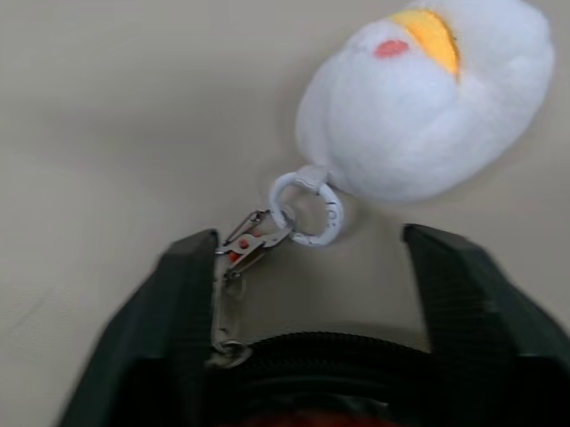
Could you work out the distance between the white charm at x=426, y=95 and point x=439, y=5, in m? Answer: 0.028 meters
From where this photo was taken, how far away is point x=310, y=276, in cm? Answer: 11.1 centimeters
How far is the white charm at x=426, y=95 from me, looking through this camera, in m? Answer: 0.088 meters
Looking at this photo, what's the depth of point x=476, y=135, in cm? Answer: 9.3 centimeters
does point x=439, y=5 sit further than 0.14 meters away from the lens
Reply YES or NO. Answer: NO
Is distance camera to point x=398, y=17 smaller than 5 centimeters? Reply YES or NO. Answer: NO
